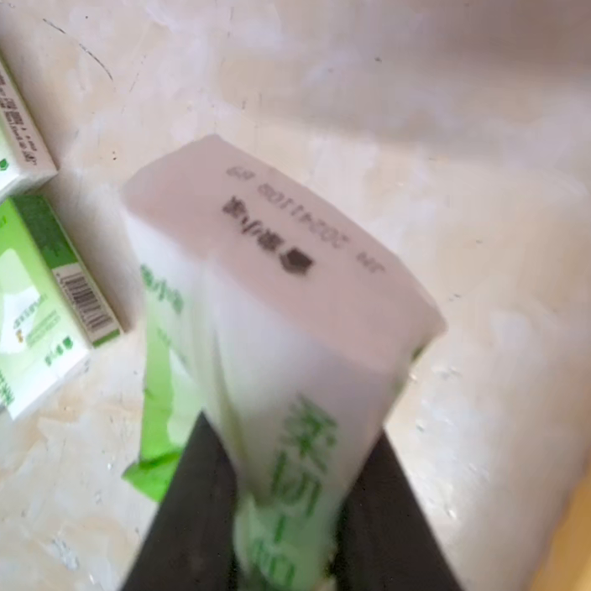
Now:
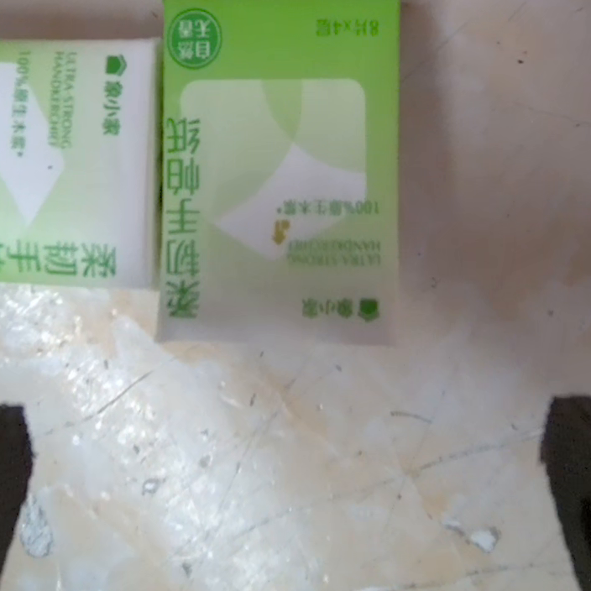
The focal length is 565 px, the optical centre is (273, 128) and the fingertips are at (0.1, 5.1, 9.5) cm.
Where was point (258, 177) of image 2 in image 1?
[0, 319]
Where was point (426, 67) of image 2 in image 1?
[79, 196]
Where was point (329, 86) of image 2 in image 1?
[1, 259]
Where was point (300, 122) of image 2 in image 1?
[0, 283]
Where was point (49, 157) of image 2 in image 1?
out of view
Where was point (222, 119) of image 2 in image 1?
out of view
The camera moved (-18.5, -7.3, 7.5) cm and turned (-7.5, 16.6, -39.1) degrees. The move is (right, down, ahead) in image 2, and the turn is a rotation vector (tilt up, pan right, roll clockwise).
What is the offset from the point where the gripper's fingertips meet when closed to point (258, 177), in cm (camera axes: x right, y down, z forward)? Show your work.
Same point in image 1: (0, 319)
Lens distortion: small
Corrected for the turn = (0, 319) rotated by (7.5, -16.6, 39.1) degrees = (-278, -41)
Parallax in x = -278 − 258 = -536 px
Pixels from centre = -278 − 273 = -551 px
Depth = (focal length × move right − pixels from centre × move ahead) ÷ parallax = (565 × (-18.5) − (-551) × 7.5) ÷ (-536) = (-10452.5 − (-4132.5)) ÷ (-536) = -6320 ÷ (-536) = 11.8 cm
Right of the camera = (x − centre x) × depth ÷ focal length = (258 − 273) × 11.8 ÷ 565 = -0.3 cm
Down from the camera = (y − centre y) × depth ÷ focal length = (177 − 128) × 11.8 ÷ 565 = 1.0 cm
Offset = (right, down, depth) − fingertips = (-0.3, 1.0, 11.8) − (0.1, 5.1, 9.5) = (-0.4, -4.1, 2.3) cm
Is that point where the fingertips would close? no
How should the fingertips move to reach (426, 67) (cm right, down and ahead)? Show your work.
Same point in image 1: (79, 196)
Lens distortion: small
Corrected for the turn = (79, 196) rotated by (7.5, -16.6, 39.1) degrees = (-93, -89)
Parallax in x = -93 − 426 = -519 px
Pixels from centre = -93 − 273 = -366 px
Depth = (focal length × move right − pixels from centre × move ahead) ÷ parallax = (565 × (-18.5) − (-366) × 7.5) ÷ (-519) = (-10452.5 − (-2745)) ÷ (-519) = -7707.5 ÷ (-519) = 14.9 cm
Right of the camera = (x − centre x) × depth ÷ focal length = (426 − 273) × 14.9 ÷ 565 = 4.0 cm
Down from the camera = (y − centre y) × depth ÷ focal length = (67 − 128) × 14.9 ÷ 565 = -1.6 cm
Offset = (right, down, depth) − fingertips = (4.0, -1.6, 14.9) − (0.1, 5.1, 9.5) = (3.9, -6.7, 5.4) cm
Is that point where the fingertips would close? no
